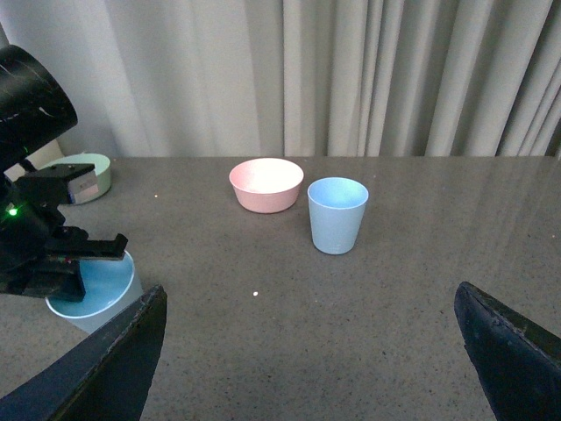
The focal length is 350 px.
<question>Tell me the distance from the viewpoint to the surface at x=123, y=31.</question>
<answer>59.7 centimetres</answer>
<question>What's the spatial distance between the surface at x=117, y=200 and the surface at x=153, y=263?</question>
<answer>19.5 centimetres</answer>
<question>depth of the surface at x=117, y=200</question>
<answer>58.9 centimetres</answer>
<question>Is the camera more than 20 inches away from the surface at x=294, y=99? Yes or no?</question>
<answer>yes</answer>
